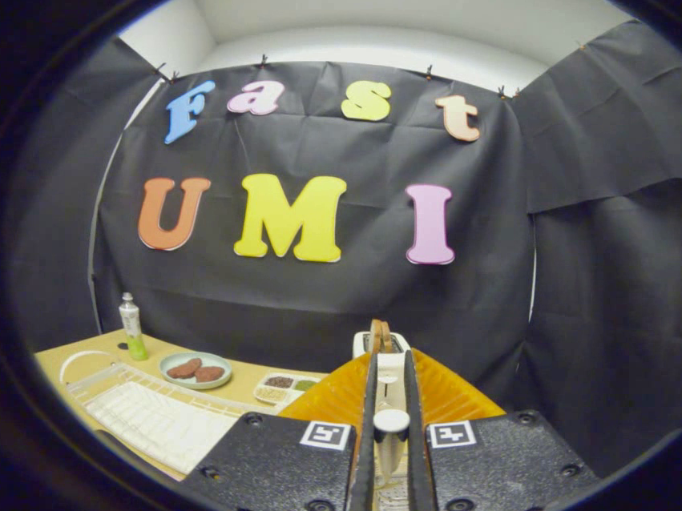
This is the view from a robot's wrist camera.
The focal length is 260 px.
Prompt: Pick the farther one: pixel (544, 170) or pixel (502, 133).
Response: Pixel (502, 133).

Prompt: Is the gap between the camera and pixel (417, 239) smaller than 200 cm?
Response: Yes.

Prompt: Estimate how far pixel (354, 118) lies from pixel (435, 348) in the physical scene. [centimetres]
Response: 100 cm.

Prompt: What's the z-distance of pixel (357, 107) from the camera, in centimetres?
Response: 86 cm.

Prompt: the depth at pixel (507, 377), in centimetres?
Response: 72 cm.

